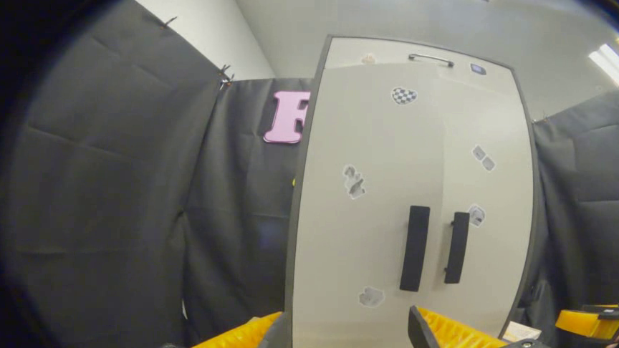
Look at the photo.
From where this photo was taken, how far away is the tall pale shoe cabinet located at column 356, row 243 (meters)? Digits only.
0.381
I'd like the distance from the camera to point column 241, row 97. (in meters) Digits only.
1.244
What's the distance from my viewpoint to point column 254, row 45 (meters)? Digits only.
2.280
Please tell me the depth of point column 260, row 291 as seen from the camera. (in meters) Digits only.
0.962
